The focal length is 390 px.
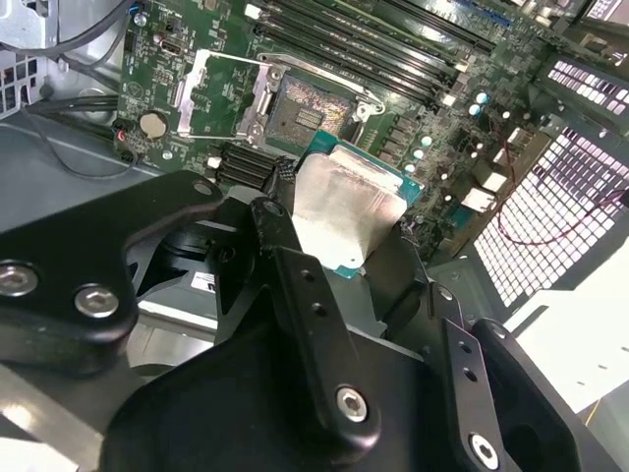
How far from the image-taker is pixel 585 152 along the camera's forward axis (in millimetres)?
245

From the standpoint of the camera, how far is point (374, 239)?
0.15 metres

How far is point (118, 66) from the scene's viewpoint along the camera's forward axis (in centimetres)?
29.9

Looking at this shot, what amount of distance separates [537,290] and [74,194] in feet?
1.02

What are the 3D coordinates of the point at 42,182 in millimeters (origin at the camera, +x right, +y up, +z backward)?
(-190, 37, -272)

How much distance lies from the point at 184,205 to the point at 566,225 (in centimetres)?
23.8

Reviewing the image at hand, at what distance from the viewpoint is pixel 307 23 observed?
0.867ft

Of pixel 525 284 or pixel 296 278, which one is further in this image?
pixel 525 284

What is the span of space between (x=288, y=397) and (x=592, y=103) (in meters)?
0.25

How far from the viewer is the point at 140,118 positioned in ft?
1.01

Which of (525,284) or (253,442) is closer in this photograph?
(253,442)

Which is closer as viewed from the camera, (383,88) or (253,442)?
(253,442)

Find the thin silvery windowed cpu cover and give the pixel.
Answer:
(186, 95)

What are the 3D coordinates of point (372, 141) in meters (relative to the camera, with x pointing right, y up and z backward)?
(0.049, 0.075, -0.315)

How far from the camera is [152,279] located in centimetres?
9.6

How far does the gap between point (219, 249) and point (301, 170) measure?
4.6 centimetres

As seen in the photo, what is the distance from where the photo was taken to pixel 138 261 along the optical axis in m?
0.08

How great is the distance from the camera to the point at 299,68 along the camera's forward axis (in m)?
0.28
